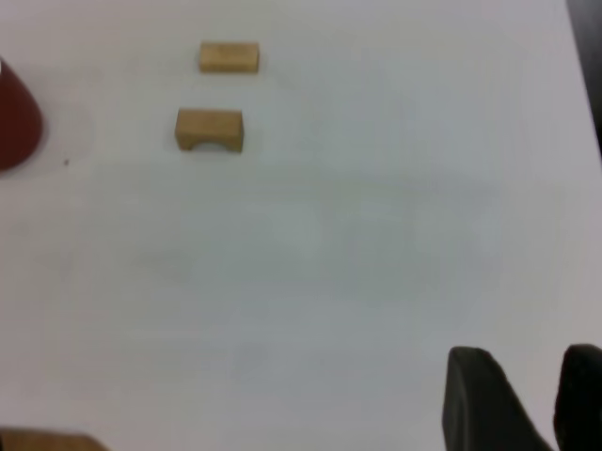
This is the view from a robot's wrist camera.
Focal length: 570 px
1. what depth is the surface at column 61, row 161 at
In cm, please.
approx. 55.1 cm
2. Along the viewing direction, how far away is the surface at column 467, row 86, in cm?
approx. 61.2 cm
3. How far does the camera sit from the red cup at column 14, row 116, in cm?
approx. 52.3 cm
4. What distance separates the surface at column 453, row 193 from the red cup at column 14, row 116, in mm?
approx. 413 mm
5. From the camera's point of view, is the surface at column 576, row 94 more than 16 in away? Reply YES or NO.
YES
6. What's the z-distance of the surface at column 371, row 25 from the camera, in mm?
approx. 645 mm
